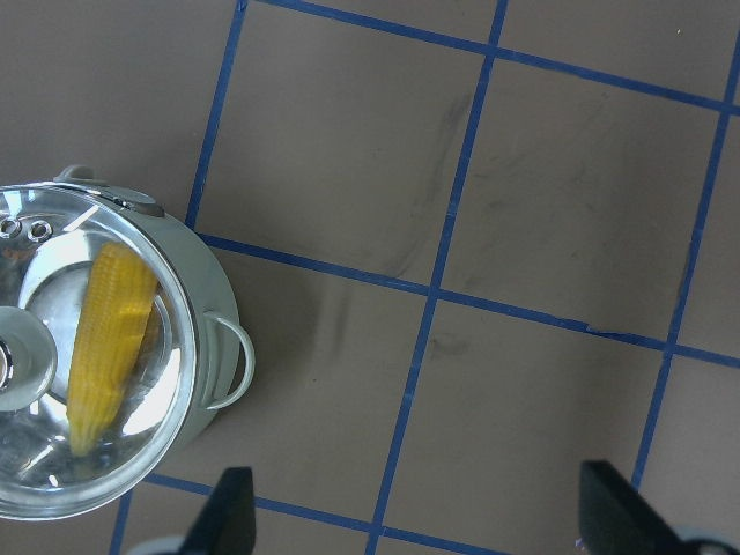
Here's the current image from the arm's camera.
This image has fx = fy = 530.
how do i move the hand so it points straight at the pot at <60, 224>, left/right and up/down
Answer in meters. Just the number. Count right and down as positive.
(-0.25, -0.08)
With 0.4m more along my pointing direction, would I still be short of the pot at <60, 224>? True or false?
False
